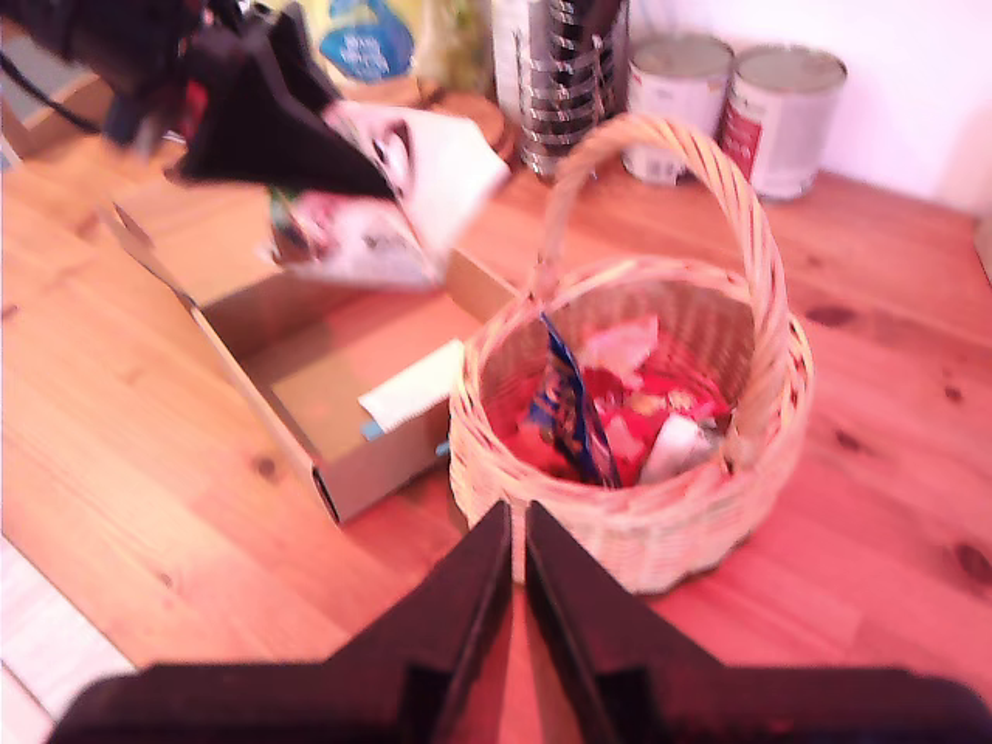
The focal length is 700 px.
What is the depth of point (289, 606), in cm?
43.2
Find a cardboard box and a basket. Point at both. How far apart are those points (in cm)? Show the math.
Cardboard box: pixel (301, 344), depth ≈ 59.3 cm
Basket: pixel (667, 530), depth ≈ 33.3 cm
Offset in the image plane ≈ 26.9 cm
Depth offset = 59.3 - 33.3 = 26.0 cm
Straight-line distance = √(offset in the image plane² + depth offset²) = √(26.9² + 26.0²) = 37.4 cm
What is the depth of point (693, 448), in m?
0.364
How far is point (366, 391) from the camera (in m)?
0.552
